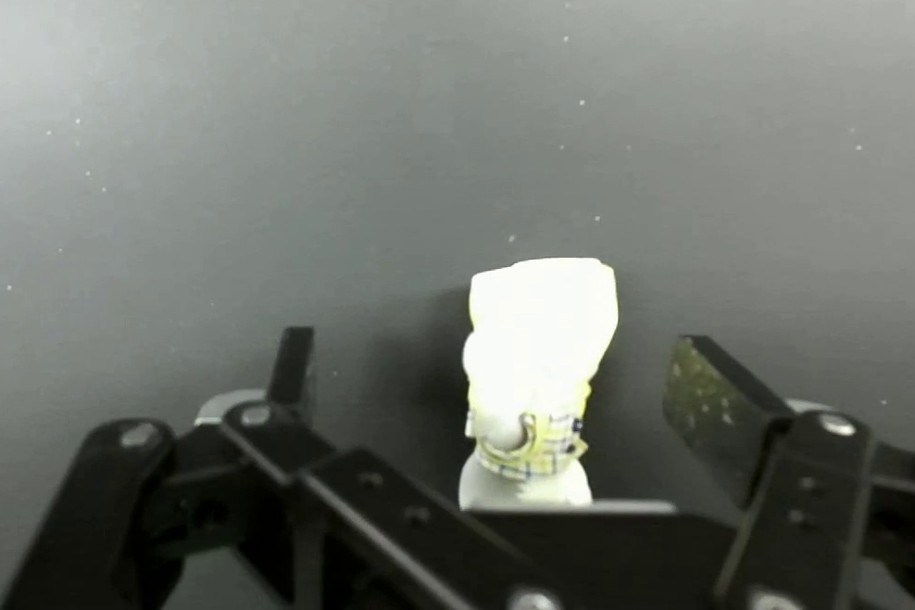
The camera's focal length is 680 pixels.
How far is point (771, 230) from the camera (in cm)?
19.1
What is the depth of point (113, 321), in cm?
19.7
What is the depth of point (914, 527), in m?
0.113
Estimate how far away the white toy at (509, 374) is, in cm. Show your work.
Real size ~ 3.3 cm
Opposite edges: (464, 369), (590, 383)
Apparent size = sqrt((590 - 464)**2 + (383 - 369)**2) = 127 px
Depth = focal length * real size / apparent size = 680 * 3.3 / 127 = 17.7 cm
